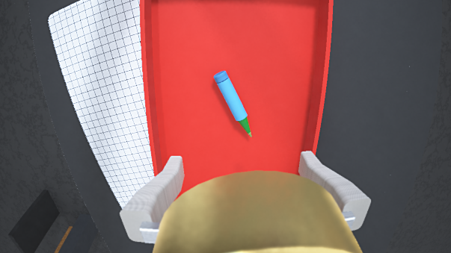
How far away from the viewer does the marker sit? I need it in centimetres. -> 28.2 centimeters, roughly.
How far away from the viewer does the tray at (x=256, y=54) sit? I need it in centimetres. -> 27.9 centimeters, roughly.
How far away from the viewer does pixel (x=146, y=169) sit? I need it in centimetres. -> 33.3 centimeters, roughly.
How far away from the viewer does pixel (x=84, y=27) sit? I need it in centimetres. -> 26.0 centimeters, roughly.
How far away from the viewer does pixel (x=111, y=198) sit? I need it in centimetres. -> 35.3 centimeters, roughly.
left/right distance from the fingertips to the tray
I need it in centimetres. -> 2.5 centimeters to the right.
